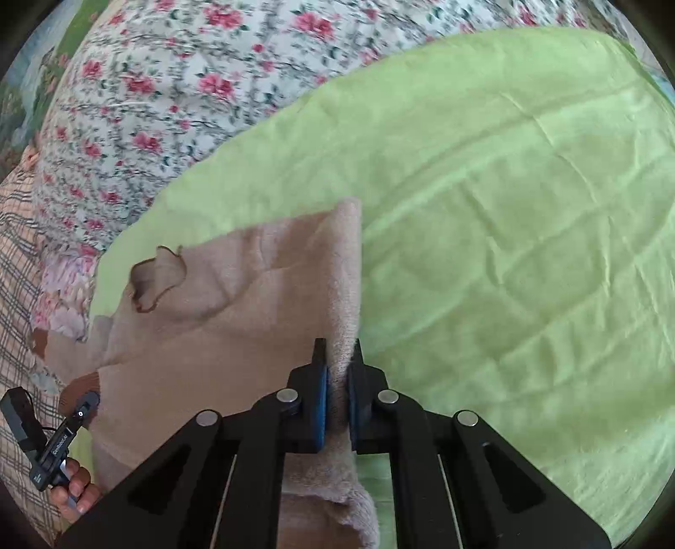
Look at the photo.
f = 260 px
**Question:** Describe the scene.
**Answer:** A black two-jaw gripper is closed on the edge of a beige-brown knitted garment lying on a light green cloth. Floral and plaid fabrics are visible toward the top and left. At the lower left, a hand holds another black gripper-like device near the garment's darker brown cuff.

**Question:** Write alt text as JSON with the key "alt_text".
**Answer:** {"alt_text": "A black gripper pinching a beige-brown garment on a light green cloth, with floral and plaid fabrics nearby and a hand holding a second device at the lower left."}

**Question:** How much farther into the scene does point <116, 214> lie than point <357, 412>? Report lengths in meters. Leave out the unit.
**Answer:** 0.290

**Question:** Judging from the image, how far is the green sheet at <506, 211> from point <376, 378>? Report lengths in meters. Leave out the unit.
**Answer:** 0.121

**Question:** Quick check: how far is point <312, 222> from point <452, 441>? Report lengths in meters. Leave out the unit.
**Answer:** 0.168

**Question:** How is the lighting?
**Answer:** Soft, even and fairly bright

**Question:** Could you figure out which of the green sheet at <506, 211> and point <452, 441> is farther away?
**Answer:** green sheet at <506, 211>

